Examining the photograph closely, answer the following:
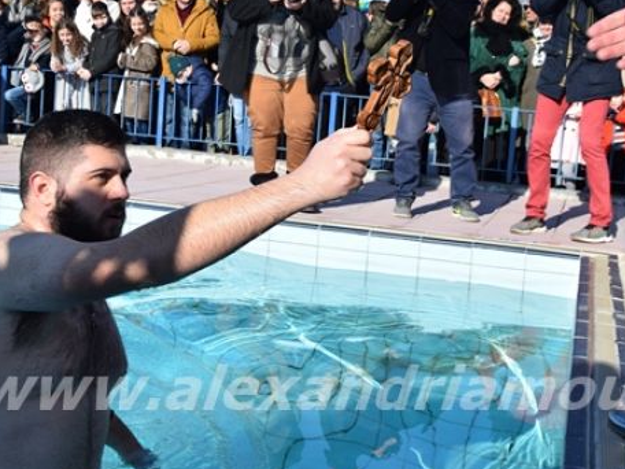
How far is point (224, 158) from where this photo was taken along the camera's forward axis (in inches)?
417

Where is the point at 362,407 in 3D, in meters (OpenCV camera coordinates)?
(0.23, 0.80, 4.48)

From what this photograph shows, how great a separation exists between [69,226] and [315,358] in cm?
316

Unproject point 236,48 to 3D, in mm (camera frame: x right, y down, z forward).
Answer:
(-603, -1472, 7638)

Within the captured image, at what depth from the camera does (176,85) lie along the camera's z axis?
10802 mm

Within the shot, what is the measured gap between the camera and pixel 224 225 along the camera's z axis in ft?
5.83

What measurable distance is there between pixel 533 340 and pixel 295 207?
398 centimetres

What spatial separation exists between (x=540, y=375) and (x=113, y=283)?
3.49 metres

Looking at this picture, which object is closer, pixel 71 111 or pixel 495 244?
pixel 71 111

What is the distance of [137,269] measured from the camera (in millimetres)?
1777

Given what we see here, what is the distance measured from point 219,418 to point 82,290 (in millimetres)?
2776

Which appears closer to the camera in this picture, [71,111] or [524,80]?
[71,111]

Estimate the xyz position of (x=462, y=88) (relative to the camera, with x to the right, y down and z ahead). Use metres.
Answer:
(1.14, -1.11, 7.31)

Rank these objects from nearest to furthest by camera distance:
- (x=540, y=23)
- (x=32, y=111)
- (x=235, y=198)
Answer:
(x=235, y=198) → (x=540, y=23) → (x=32, y=111)

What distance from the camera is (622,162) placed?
31.3ft

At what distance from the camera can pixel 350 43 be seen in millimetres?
9952

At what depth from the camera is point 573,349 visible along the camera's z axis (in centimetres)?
400

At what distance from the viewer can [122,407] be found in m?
4.74

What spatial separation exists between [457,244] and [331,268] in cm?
90

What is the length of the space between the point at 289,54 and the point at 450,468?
4429mm

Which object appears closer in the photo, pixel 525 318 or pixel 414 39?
pixel 525 318

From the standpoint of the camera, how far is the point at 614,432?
3131mm

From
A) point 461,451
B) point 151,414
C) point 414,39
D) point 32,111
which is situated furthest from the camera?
point 32,111
